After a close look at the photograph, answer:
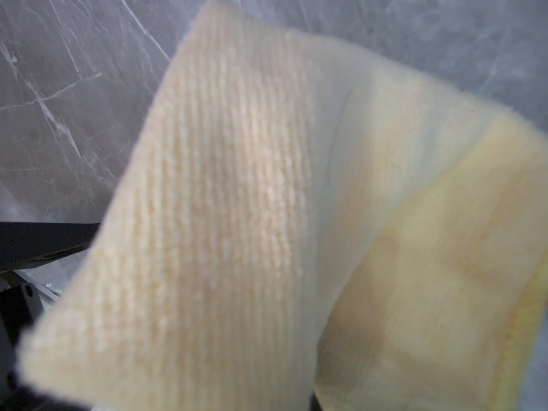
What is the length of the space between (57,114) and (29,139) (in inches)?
1.84

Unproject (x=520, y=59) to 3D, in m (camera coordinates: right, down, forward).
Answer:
(0.091, -0.050, 0.083)

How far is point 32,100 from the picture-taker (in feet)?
0.585

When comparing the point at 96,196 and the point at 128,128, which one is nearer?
the point at 128,128

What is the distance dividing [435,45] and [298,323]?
0.360 ft

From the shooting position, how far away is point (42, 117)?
0.179 meters

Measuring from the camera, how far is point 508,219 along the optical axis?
2.97 inches

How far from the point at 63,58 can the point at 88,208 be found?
3.99 inches

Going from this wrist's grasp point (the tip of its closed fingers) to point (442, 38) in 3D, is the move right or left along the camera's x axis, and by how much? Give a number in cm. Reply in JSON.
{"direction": "right", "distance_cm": 6.6}

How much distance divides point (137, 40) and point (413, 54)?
14.7 centimetres

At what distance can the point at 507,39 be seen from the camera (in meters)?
0.083

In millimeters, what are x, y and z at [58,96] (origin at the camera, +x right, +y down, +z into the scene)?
(-158, -75, 167)

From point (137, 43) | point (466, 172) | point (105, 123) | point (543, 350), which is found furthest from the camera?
point (105, 123)

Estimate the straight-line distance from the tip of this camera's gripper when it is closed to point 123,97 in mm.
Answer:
159

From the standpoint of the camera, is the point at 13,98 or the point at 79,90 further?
the point at 13,98

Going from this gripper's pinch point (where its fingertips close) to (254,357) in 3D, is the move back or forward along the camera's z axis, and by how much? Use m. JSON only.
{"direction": "back", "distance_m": 0.047}

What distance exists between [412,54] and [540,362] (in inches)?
5.50

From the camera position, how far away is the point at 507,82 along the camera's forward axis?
0.086 metres

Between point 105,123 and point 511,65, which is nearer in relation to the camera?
point 511,65

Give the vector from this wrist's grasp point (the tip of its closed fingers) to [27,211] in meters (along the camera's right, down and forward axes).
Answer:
(-0.234, -0.043, 0.122)

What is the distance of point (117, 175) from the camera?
0.166 m

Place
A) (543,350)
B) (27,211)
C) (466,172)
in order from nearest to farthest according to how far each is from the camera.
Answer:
1. (466,172)
2. (543,350)
3. (27,211)

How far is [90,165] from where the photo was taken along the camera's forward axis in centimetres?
17.3

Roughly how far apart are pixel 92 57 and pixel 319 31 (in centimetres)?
14.7

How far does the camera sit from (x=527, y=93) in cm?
8.5

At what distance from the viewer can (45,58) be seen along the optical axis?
16.3 centimetres

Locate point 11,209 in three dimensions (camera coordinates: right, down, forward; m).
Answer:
(-0.258, 0.003, 0.227)
